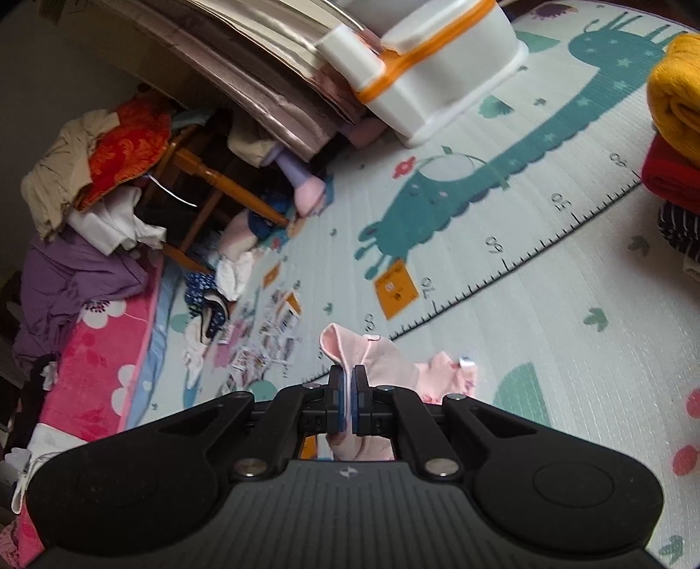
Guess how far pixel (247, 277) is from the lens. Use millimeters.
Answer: 984 millimeters
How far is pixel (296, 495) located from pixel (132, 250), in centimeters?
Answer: 114.8 centimeters
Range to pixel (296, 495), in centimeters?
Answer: 4.9 centimeters
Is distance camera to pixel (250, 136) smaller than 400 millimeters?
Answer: no
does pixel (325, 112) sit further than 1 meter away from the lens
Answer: no
